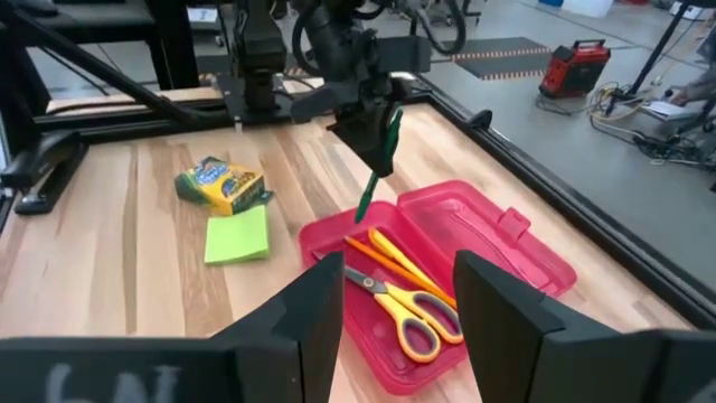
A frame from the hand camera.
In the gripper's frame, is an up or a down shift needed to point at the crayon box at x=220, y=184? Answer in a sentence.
For pointing at the crayon box at x=220, y=184, the required vertical shift in the end effector's frame is down.

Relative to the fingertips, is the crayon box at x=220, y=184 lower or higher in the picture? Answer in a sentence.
The crayon box at x=220, y=184 is higher in the picture.

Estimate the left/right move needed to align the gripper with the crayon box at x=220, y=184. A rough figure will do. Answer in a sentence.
The horizontal offset in the image from the tool tip to the crayon box at x=220, y=184 is 20 cm to the left.

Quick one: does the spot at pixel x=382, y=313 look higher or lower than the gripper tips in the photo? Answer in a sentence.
The spot at pixel x=382, y=313 is lower in the photo.

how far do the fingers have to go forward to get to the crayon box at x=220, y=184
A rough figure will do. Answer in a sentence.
The axial distance from the jaws to the crayon box at x=220, y=184 is 38 cm.

